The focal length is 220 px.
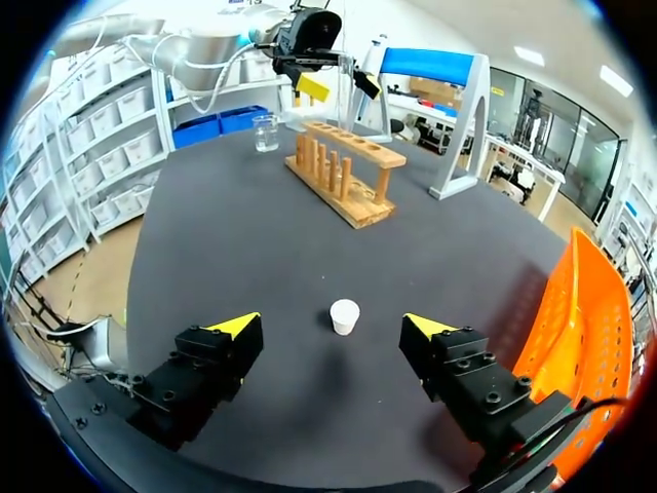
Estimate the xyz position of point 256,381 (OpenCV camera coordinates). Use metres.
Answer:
(-0.058, 0.107, 0.131)

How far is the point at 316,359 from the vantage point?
0.149m

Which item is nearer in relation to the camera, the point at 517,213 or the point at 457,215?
the point at 457,215

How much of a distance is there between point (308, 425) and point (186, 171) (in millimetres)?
545

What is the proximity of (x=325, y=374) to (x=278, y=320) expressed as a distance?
61 millimetres

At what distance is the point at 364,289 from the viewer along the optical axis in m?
0.201

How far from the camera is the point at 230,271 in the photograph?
21.0 cm

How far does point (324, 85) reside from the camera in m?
0.196

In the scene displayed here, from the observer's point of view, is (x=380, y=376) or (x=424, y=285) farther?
(x=424, y=285)

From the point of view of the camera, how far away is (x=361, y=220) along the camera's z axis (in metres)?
0.262

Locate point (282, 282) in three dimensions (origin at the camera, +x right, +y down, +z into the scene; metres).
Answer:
(-0.049, 0.042, 0.204)

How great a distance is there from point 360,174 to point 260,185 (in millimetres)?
185

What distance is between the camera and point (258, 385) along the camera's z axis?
0.423ft

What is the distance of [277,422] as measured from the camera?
0.355ft

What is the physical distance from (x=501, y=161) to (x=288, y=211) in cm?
360.1

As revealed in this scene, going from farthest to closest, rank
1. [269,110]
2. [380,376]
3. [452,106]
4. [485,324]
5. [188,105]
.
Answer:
[452,106], [269,110], [188,105], [485,324], [380,376]

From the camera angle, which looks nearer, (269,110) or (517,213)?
(517,213)

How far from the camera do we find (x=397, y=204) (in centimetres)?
31.3

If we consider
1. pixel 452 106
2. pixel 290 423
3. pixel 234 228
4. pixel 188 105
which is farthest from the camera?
pixel 452 106

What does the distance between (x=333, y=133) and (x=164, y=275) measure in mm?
307

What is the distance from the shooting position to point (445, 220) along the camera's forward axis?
289mm

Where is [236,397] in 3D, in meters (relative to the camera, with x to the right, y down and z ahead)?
(-0.072, 0.119, 0.119)

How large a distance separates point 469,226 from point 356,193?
18.1cm
